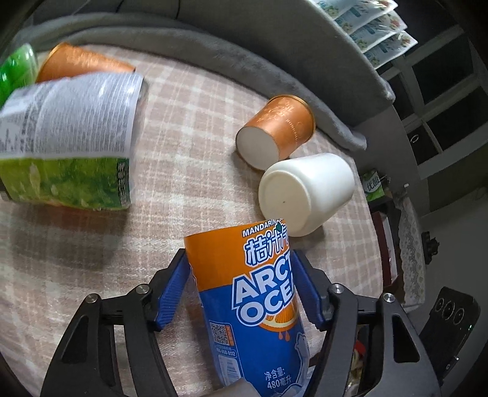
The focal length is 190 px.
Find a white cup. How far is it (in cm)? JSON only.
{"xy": [308, 195], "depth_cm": 13.9}
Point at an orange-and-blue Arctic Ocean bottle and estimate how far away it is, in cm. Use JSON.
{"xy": [259, 299], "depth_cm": 8.2}
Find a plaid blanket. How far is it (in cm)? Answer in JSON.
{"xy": [189, 128], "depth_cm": 18.0}
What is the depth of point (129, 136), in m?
0.065
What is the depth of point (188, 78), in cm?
20.9
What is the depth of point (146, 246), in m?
0.120
